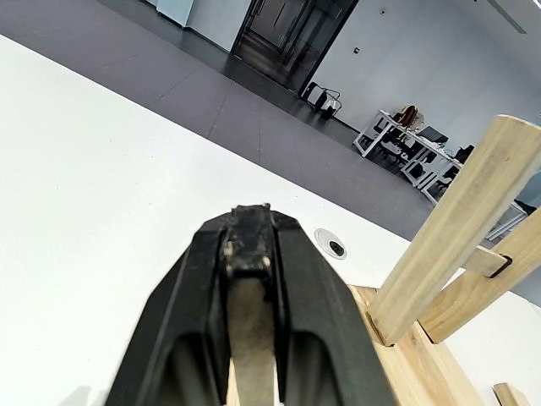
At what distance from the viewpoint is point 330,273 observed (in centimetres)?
6.1

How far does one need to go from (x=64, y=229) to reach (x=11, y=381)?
0.364 ft

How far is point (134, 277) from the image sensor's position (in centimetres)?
20.8

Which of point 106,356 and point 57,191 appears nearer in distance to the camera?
point 106,356

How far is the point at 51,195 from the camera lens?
0.728 ft

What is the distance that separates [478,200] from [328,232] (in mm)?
252

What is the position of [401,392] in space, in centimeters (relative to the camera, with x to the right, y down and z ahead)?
(12.0, 16.1, 23.1)

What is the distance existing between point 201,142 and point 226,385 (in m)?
0.409

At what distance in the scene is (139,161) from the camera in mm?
314

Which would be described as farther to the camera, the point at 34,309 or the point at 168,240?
the point at 168,240

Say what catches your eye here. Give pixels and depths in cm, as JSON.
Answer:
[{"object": "pale wooden bar", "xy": [251, 339], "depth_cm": 7.1}]

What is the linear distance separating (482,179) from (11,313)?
32.8 centimetres

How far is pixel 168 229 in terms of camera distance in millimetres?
261

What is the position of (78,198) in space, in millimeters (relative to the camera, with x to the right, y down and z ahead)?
(-173, -14, 234)

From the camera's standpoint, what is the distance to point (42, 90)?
31.2 centimetres

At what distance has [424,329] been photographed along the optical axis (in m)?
0.321

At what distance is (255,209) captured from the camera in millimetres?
82

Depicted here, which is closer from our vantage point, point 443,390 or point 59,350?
point 59,350
